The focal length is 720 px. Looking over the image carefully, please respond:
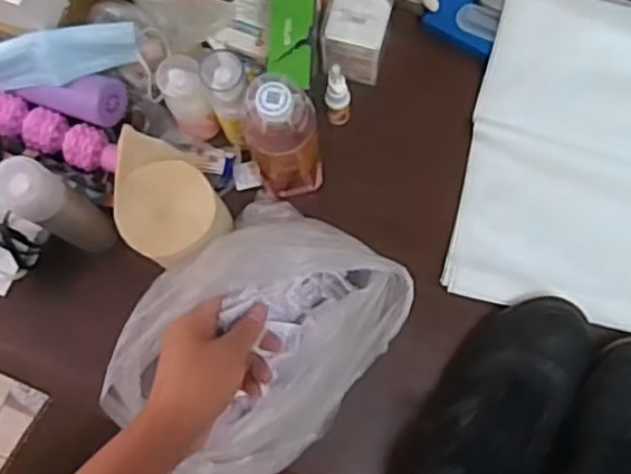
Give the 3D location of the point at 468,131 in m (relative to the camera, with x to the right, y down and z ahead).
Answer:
(0.167, -0.114, 0.777)

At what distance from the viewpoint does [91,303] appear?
0.815 meters

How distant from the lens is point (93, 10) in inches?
29.65

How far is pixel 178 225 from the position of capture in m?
0.636

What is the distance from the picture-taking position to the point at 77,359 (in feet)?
2.695

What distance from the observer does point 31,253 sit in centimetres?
70.7

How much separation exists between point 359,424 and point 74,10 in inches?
19.70

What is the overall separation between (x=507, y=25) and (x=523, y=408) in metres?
0.400

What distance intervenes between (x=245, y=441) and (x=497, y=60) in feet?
1.535

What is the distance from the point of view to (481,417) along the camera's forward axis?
618 millimetres

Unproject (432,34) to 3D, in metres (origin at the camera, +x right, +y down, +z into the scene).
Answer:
(0.130, -0.223, 0.797)

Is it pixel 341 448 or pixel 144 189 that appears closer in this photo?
pixel 144 189

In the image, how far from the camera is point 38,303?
78.8 centimetres

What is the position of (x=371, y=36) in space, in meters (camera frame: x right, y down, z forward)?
(0.056, -0.197, 0.714)

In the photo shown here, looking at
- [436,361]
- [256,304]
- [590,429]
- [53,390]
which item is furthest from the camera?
[53,390]

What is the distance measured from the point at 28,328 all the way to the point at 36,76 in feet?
0.880

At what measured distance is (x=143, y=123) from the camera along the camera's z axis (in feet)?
2.551

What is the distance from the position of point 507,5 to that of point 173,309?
476mm

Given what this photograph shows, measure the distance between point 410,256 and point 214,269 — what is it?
0.254m

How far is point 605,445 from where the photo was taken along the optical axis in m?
0.643

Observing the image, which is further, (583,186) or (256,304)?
(583,186)

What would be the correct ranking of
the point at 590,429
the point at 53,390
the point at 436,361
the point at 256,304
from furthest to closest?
1. the point at 53,390
2. the point at 436,361
3. the point at 590,429
4. the point at 256,304

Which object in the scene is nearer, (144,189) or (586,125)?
(144,189)
